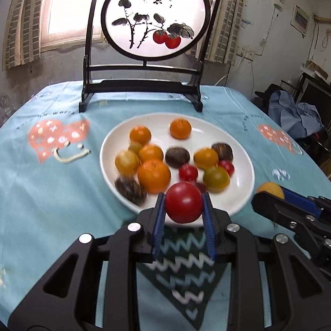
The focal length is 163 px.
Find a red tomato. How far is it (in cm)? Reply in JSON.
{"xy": [184, 206], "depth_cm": 10.4}
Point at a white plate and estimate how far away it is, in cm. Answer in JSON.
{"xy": [244, 156], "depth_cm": 29.6}
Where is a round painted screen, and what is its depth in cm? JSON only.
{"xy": [154, 21], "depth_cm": 32.9}
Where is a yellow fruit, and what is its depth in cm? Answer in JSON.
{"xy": [270, 190], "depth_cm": 11.6}
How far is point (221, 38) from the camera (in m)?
0.798
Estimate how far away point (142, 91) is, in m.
0.460
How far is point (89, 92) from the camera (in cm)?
39.9
